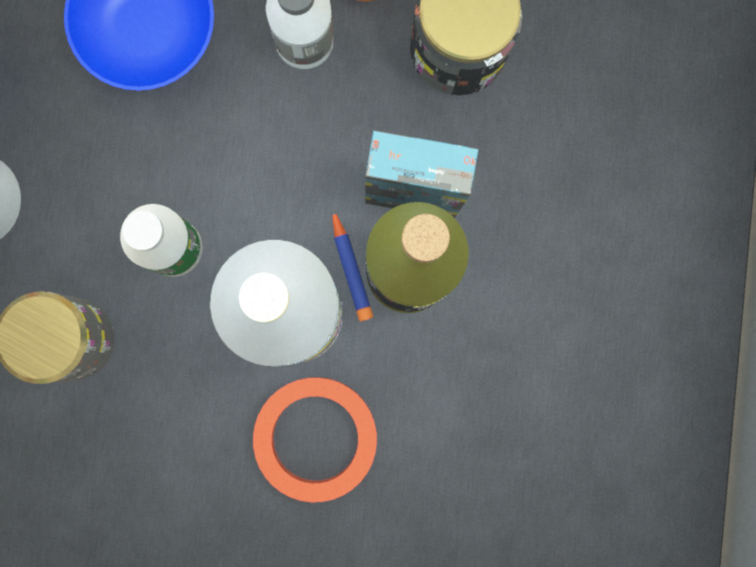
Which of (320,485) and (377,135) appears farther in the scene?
(320,485)

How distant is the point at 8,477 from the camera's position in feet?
3.318

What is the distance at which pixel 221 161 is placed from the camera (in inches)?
40.59

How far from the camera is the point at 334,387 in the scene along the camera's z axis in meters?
0.996

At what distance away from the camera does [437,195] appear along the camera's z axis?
2.958ft

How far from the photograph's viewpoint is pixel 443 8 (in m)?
0.919

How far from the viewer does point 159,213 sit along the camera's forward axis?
35.84 inches

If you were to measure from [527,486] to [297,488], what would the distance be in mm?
206

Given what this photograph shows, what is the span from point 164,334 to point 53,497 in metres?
0.175

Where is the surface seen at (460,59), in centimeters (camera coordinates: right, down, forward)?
(6.7, -18.2, 92.1)

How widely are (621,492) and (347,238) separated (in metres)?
0.334

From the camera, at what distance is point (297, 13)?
90.8 cm

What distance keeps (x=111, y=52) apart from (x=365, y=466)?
437 mm

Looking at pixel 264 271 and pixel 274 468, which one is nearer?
pixel 264 271

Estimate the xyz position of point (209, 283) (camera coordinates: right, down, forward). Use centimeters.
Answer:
(-15.2, 0.0, 102.4)

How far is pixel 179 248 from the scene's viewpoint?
92.1 cm

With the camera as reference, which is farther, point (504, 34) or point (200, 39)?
point (200, 39)

